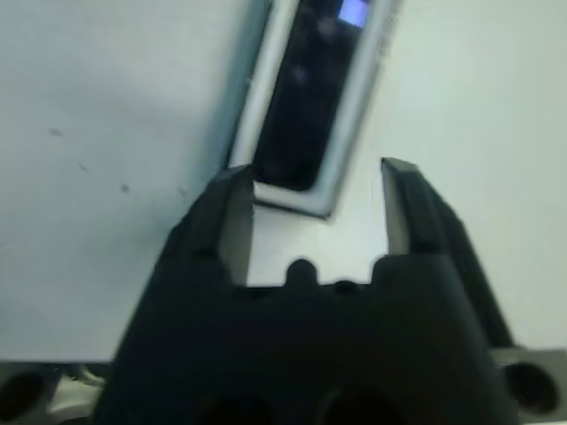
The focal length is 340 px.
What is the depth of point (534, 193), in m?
0.187
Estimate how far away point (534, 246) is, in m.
0.192
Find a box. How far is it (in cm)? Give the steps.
Pixel: (375, 63)
Opposite edges: (256, 53), (373, 89)
Size in the image = sqrt((373 - 256)^2 + (89 - 53)^2) = 122 px
True size: about 4.6 cm
Distance from the camera = focal length * true size / size in the image = 340 * 4.6 / 122 = 12.8 cm
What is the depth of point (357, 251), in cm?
16.4
